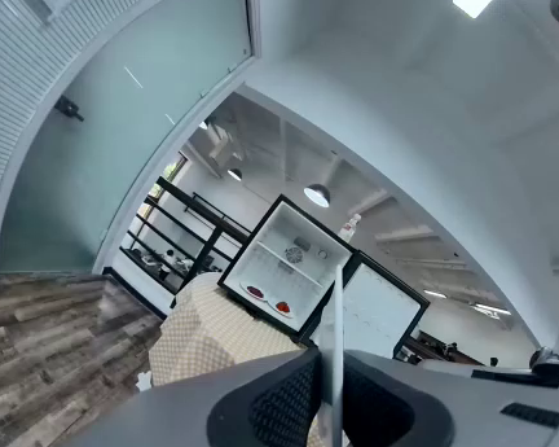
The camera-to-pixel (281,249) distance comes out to 1.0 meters.
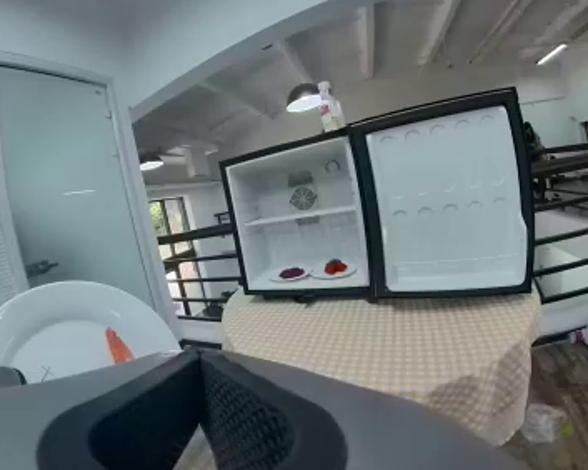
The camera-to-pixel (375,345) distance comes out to 0.6 meters.
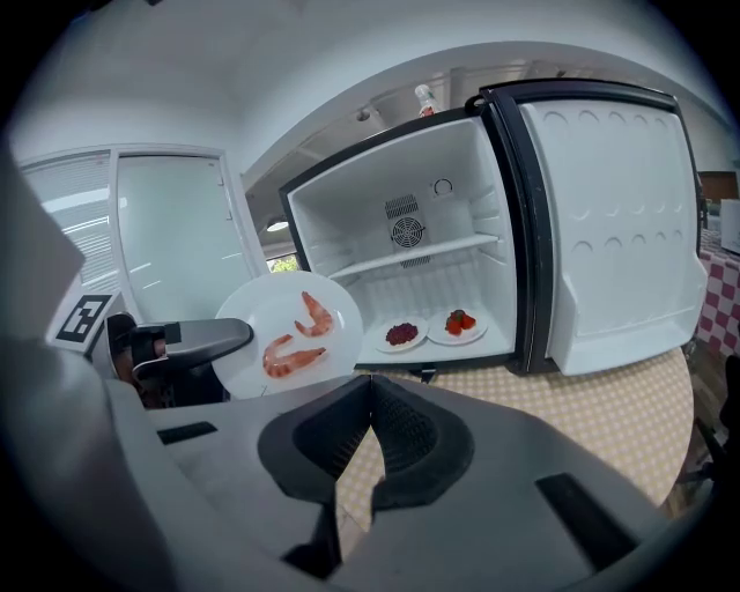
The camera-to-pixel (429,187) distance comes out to 0.4 meters.
